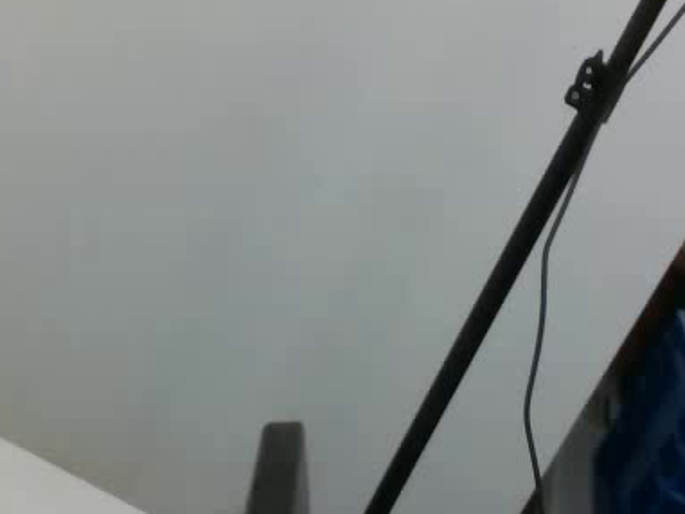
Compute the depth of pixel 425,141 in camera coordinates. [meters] 1.062 meters
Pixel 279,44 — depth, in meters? 1.042 meters
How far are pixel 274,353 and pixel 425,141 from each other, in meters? 0.273 meters
